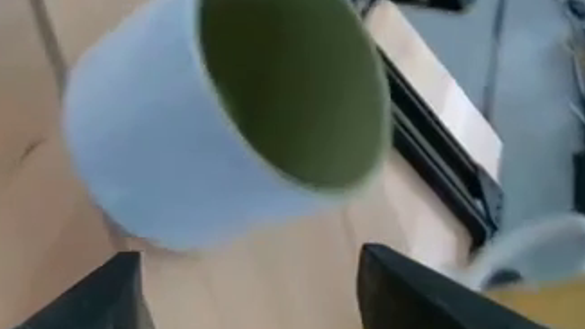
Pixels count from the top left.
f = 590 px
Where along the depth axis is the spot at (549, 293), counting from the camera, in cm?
28.2 centimetres
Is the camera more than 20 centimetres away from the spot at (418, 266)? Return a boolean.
false
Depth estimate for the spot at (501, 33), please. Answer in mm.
3327 millimetres
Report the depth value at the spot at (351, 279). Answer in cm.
33.1 centimetres
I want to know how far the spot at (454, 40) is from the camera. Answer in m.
2.915 metres
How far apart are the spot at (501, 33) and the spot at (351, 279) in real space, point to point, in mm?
3255 millimetres
